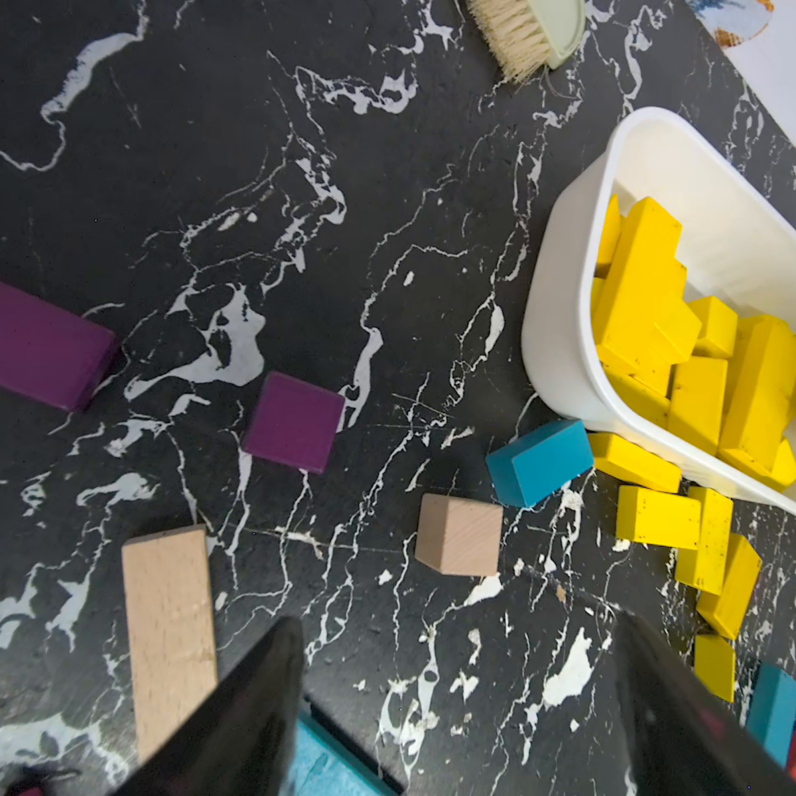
Considering the teal block at (549, 457) and the white bin at (752, 263), which is closer to the gripper's fingertip position?
The teal block
Say left or right: where is the gripper relative to the yellow building block at (659, 518) in the picture?
Left
For the yellow building block at (659, 518) to reach the white bin at (752, 263), which vertical direction in the image does it need to move?
Up
